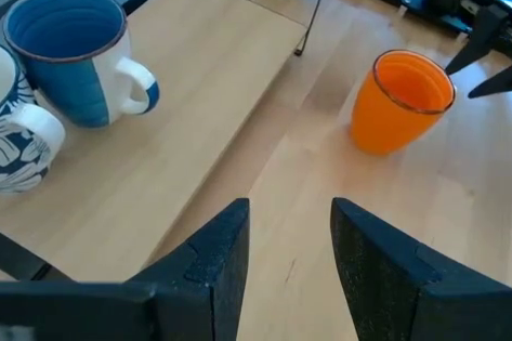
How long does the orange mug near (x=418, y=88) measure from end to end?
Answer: 122mm
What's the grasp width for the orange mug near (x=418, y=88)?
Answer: 83mm
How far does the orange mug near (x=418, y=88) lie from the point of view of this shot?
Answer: 385mm
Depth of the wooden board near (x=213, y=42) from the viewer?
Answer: 427mm
